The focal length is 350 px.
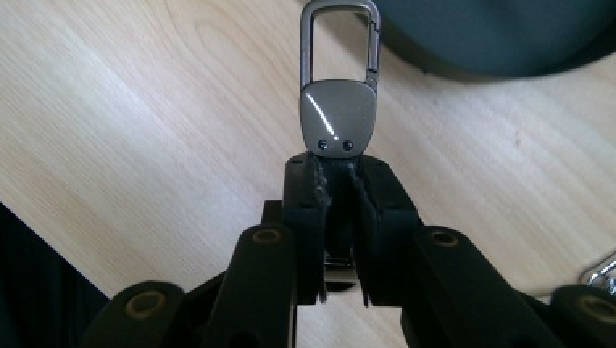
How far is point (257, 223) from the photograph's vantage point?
18.2cm

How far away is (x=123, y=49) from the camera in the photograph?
168mm

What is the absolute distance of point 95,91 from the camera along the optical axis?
0.171 metres

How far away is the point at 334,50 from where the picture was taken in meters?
0.169

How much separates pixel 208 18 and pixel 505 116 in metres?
0.153

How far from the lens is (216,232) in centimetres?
18.3

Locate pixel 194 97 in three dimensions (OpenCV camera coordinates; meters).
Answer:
(-0.056, -0.038, 0.172)

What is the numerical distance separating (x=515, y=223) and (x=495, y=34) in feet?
0.315

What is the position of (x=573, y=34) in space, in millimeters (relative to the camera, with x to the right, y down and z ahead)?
(126, -66, 166)

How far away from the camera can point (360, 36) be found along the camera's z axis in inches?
6.59

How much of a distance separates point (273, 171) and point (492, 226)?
118 mm

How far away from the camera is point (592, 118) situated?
17.5 centimetres

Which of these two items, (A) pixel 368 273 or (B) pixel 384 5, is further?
(B) pixel 384 5

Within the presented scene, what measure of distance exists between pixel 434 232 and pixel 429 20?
5.00 inches

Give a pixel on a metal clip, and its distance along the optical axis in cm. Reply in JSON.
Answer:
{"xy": [337, 99], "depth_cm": 10.3}

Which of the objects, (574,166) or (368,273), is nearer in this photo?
(368,273)

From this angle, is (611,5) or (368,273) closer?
(368,273)

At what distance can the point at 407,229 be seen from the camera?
0.078 metres
